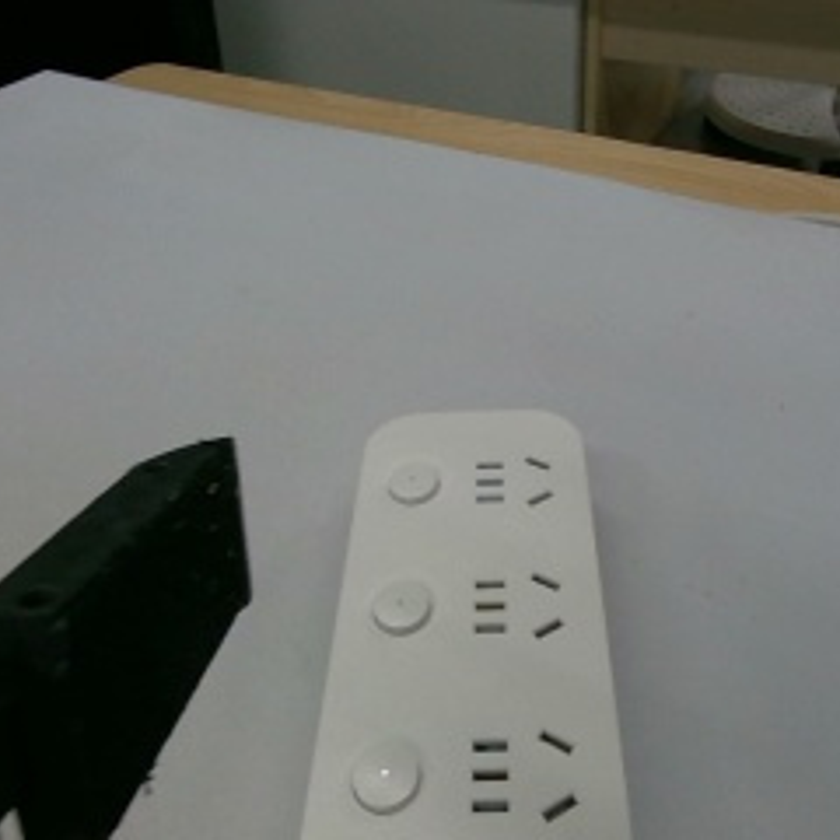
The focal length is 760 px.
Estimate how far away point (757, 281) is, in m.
0.338
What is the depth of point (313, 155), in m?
0.462
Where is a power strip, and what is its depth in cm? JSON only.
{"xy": [467, 743], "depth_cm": 16.4}
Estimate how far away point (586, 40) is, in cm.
128.5
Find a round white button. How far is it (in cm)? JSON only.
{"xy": [390, 764], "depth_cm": 16.0}
